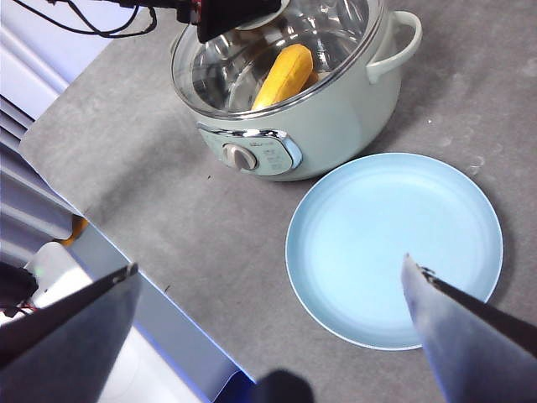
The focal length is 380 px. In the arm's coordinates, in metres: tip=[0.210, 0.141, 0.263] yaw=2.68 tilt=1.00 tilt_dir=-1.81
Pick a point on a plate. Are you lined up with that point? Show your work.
Plate: pixel (381, 207)
Where the gripper would land if lowered straight down: (366, 383)
Gap right in the image ~ 0.039 m
Gap up in the image ~ 0.166 m
Image right, in the arm's axes = (cos(yaw), sin(yaw)) = (cos(2.68), sin(2.68)) = (-0.895, 0.445)
Image up, in the arm's axes = (-sin(yaw), cos(yaw)) = (-0.445, -0.895)
Move = gap right * image right + gap up * image up = 0.039 * (-0.895, 0.445) + 0.166 * (-0.445, -0.895) = (-0.109, -0.131) m
Goal = tip + move = (0.210, 0.141) + (-0.109, -0.131) = (0.101, 0.010) m
Length of the move = sqrt((-0.109)**2 + (-0.131)**2) = 0.170 m
Lined up (within 0.02 m)? 0.170 >= 0.02, so no
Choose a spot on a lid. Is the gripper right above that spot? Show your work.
Lid: pixel (219, 75)
Where the gripper would land if lowered straight down: (366, 383)
Gap right in the image ~ -0.128 m
Gap up in the image ~ 0.349 m
Image right, in the arm's axes = (cos(yaw), sin(yaw)) = (cos(2.68), sin(2.68)) = (-0.895, 0.445)
Image up, in the arm's axes = (-sin(yaw), cos(yaw)) = (-0.445, -0.895)
Move = gap right * image right + gap up * image up = -0.128 * (-0.895, 0.445) + 0.349 * (-0.445, -0.895) = (-0.041, -0.369) m
Goal = tip + move = (0.210, 0.141) + (-0.041, -0.369) = (0.169, -0.228) m
Length of the move = sqrt((-0.041)**2 + (-0.369)**2) = 0.371 m
Lined up (within 0.02 m)? 0.371 >= 0.02, so no
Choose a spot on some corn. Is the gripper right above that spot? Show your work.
Corn: pixel (291, 69)
Where the gripper would land if lowered straight down: (366, 383)
Gap right in the image ~ -0.032 m
Gap up in the image ~ 0.323 m
Image right, in the arm's axes = (cos(yaw), sin(yaw)) = (cos(2.68), sin(2.68)) = (-0.895, 0.445)
Image up, in the arm's axes = (-sin(yaw), cos(yaw)) = (-0.445, -0.895)
Move = gap right * image right + gap up * image up = -0.032 * (-0.895, 0.445) + 0.323 * (-0.445, -0.895) = (-0.115, -0.303) m
Goal = tip + move = (0.210, 0.141) + (-0.115, -0.303) = (0.095, -0.162) m
Length of the move = sqrt((-0.115)**2 + (-0.303)**2) = 0.324 m
Lined up (within 0.02 m)? 0.324 >= 0.02, so no
